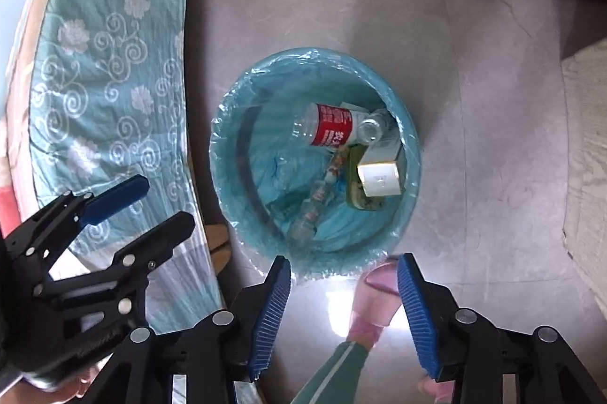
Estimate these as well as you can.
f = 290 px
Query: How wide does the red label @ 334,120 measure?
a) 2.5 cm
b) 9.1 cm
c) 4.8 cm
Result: c) 4.8 cm
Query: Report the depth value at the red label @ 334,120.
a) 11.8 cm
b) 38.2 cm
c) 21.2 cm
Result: b) 38.2 cm
